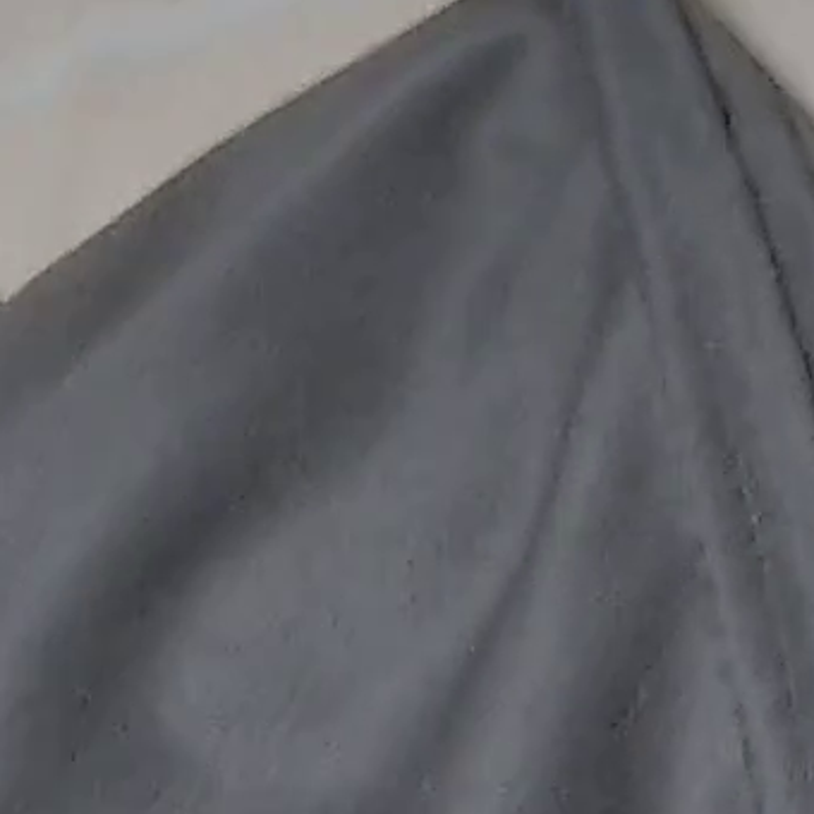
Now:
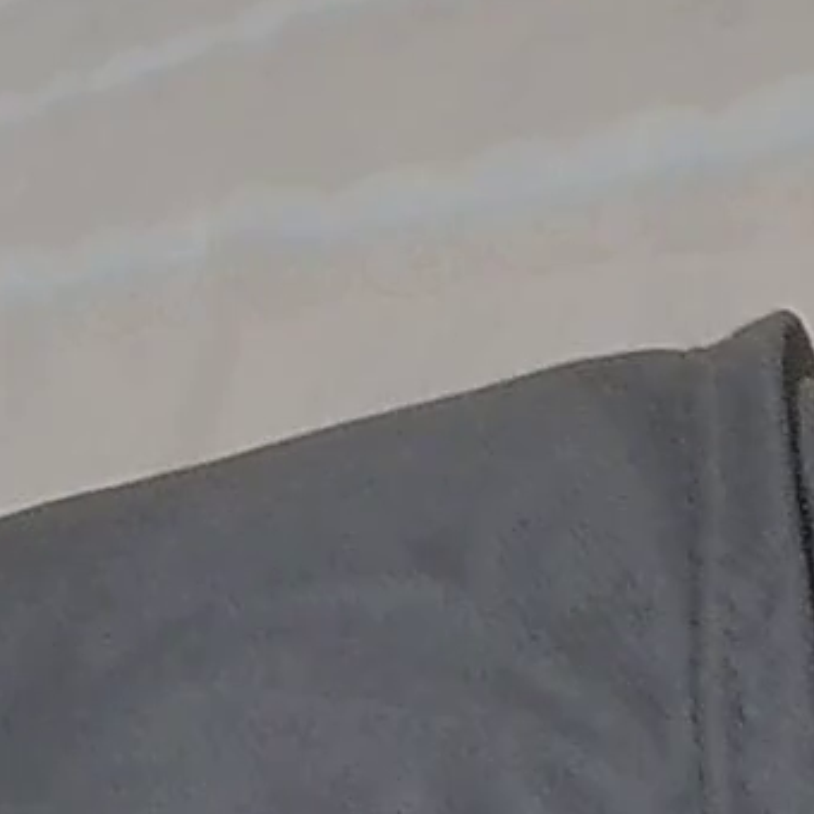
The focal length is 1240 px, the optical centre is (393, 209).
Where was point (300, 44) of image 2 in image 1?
out of view
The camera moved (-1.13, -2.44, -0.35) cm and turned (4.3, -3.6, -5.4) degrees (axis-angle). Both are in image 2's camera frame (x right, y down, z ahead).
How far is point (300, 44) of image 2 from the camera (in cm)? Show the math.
Match in image 1: out of view, so can't triangulate
Depth by eye ≈ 31.3 cm
